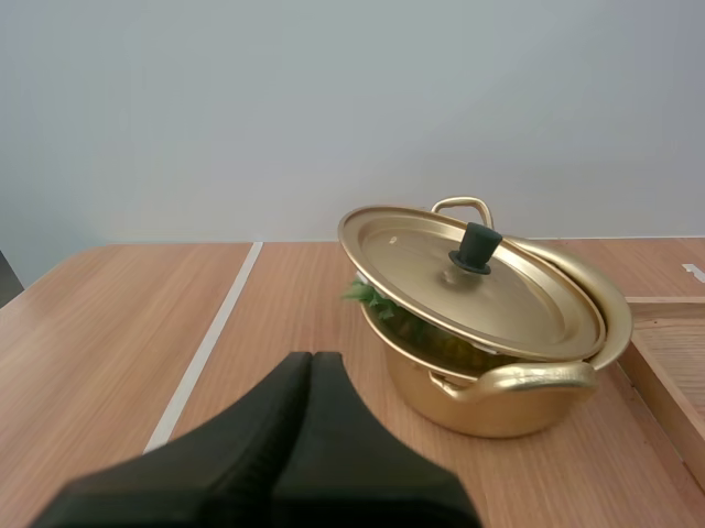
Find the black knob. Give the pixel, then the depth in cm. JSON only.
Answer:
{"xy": [476, 248], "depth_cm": 25.4}

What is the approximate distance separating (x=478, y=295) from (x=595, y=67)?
0.910 feet

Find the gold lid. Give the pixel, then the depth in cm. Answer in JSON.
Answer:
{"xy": [424, 270], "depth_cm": 25.0}

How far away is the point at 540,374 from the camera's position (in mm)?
183

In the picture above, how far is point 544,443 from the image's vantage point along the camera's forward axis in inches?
10.16

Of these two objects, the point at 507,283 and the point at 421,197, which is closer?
the point at 507,283

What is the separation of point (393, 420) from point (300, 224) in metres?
0.27

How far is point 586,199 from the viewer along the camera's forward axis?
0.45m

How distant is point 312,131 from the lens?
428 mm

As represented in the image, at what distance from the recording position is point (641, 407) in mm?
278

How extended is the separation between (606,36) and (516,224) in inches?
7.53

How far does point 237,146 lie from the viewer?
44.1 cm

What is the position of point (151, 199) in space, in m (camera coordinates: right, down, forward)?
(-0.235, -0.071, 0.479)

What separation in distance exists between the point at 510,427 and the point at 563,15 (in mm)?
339

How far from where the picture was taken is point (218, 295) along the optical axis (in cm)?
40.7

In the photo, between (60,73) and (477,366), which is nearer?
(477,366)

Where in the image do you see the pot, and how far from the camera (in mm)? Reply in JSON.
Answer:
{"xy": [485, 410], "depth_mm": 230}

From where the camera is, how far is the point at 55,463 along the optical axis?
0.26 metres

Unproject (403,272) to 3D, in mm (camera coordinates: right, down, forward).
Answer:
(24, 5, 240)

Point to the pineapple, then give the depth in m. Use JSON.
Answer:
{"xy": [366, 295], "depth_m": 0.273}

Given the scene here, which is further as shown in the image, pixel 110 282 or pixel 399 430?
pixel 110 282
